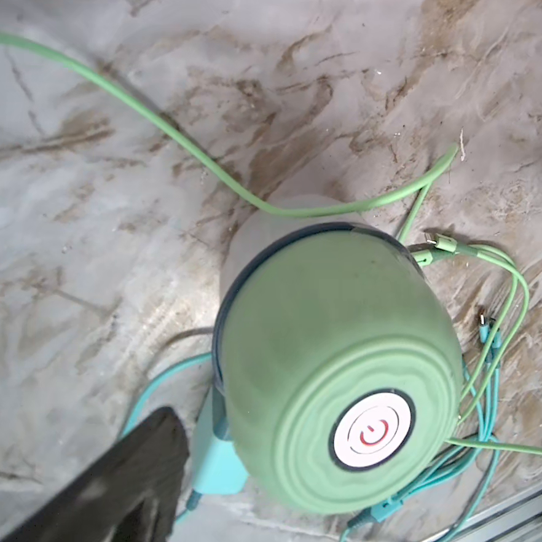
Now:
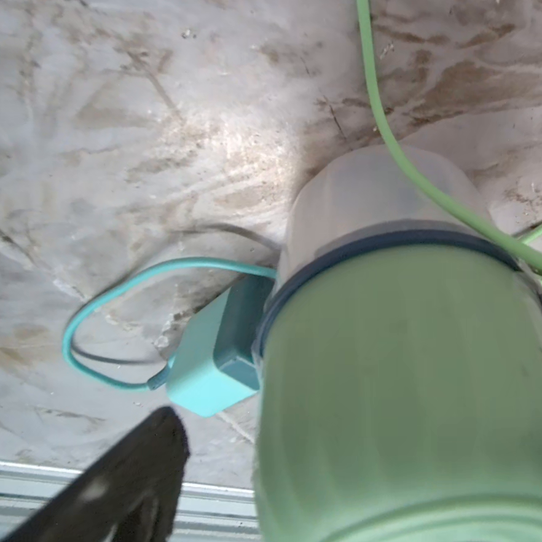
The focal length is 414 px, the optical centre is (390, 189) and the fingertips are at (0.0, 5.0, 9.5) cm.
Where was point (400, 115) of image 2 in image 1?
[244, 202]
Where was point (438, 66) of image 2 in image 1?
[243, 164]
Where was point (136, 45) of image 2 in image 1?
[35, 277]
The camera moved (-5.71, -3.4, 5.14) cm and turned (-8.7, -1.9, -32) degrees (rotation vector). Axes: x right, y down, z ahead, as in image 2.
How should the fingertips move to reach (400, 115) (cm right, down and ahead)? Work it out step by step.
Same point in image 1: (244, 202)
Lens distortion: small
Corrected for the turn = (244, 202) rotated by (8.7, 1.9, 32) degrees = (288, 66)
Disparity in x = 288 - 400 = -112 px
Pixels from centre = 288 - 390 = -102 px
Depth = (focal length * move right - pixels from centre * move ahead) / disparity = (414 * (-5.71) - (-102) * 5.14) / (-112) = (-2363.94 - (-524.28)) / (-112) = -1839.66 / (-112) = 16.4 cm
Right of the camera = (x - centre x) * depth / focal length = (400 - 390) * 16.4 / 414 = 0.4 cm
Down from the camera = (y - centre y) * depth / focal length = (115 - 189) * 16.4 / 414 = -2.9 cm
From the fingertips = (right, down, depth) - fingertips = (0.4, -2.9, 16.4) - (0.0, 5.0, 9.5) = (0.4, -7.9, 6.9) cm
Between the fingers? no
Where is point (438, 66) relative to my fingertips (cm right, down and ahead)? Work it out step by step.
Same point in image 1: (243, 164)
Lens distortion: small
Corrected for the turn = (243, 164) rotated by (8.7, 1.9, 32) degrees = (307, 31)
Disparity in x = 307 - 438 = -131 px
Pixels from centre = 307 - 390 = -83 px
Depth = (focal length * move right - pixels from centre * move ahead) / disparity = (414 * (-5.71) - (-83) * 5.14) / (-131) = (-2363.94 - (-426.62)) / (-131) = -1937.32 / (-131) = 14.8 cm
Right of the camera ≈ 1.7 cm
Down from the camera ≈ -4.1 cm
From the fingertips = (right, down, depth) - fingertips = (1.7, -4.1, 14.8) - (0.0, 5.0, 9.5) = (1.7, -9.1, 5.3) cm
Between the fingers? no
